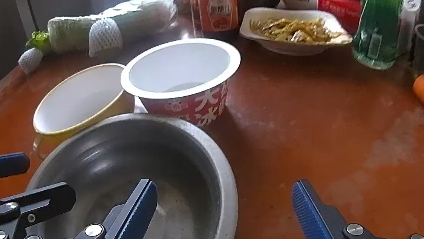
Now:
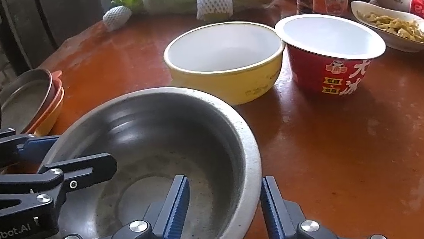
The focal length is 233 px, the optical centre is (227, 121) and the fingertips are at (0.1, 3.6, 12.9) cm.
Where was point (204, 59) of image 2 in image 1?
[70, 111]
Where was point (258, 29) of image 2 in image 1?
[116, 70]
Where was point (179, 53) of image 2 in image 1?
[52, 106]
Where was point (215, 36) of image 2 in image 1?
[84, 82]
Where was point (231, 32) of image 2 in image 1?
[96, 76]
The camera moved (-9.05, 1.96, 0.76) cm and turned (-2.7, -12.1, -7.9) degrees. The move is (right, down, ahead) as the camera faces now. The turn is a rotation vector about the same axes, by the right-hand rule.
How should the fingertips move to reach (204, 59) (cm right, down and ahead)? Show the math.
Same point in image 1: (70, 111)
Lens distortion: too large to triangulate
Estimated depth ~ 24.8 cm
Right of the camera = (x - centre x) * depth / focal length = (204 - 227) * 24.8 / 233 = -2.4 cm
Down from the camera = (y - centre y) * depth / focal length = (59 - 121) * 24.8 / 233 = -6.6 cm
Offset = (right, down, depth) - fingertips = (-2.4, -6.6, 24.8) - (0.1, 3.6, 12.9) = (-2.5, -10.2, 11.9) cm
Would closing now pinch that exact spot? no
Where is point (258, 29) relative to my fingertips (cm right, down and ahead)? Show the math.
Same point in image 1: (116, 70)
Lens distortion: too large to triangulate
Estimated depth ~ 23.1 cm
Right of the camera ~ 3.3 cm
Down from the camera ~ -9.7 cm
Offset = (right, down, depth) - fingertips = (3.3, -9.7, 23.1) - (0.1, 3.6, 12.9) = (3.2, -13.3, 10.2) cm
Would closing now pinch that exact spot? no
